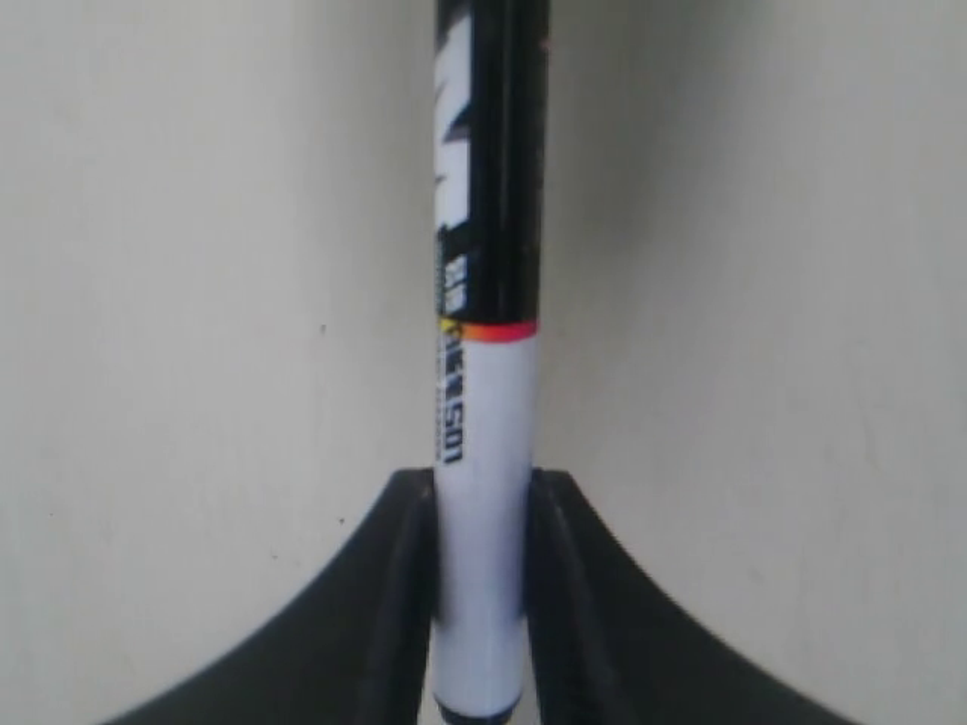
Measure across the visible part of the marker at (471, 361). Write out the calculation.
True size ~ 1.4 cm
Endpoints: (437, 360), (535, 363)
Size in the image = sqrt((535 - 437)**2 + (363 - 360)**2) = 98 px
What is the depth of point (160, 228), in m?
0.173
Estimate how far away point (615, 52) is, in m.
0.119
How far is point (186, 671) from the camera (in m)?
0.217
